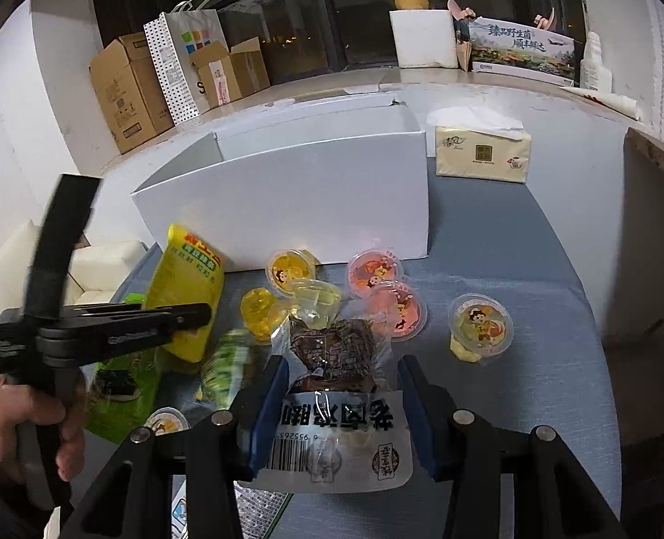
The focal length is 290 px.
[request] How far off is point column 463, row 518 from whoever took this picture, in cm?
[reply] 3.8
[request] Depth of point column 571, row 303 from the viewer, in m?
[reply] 0.180
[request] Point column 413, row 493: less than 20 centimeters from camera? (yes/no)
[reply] yes
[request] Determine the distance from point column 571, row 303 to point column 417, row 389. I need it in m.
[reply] 0.197
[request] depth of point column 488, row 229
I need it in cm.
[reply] 26.8
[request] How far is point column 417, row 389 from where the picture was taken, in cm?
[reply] 8.9
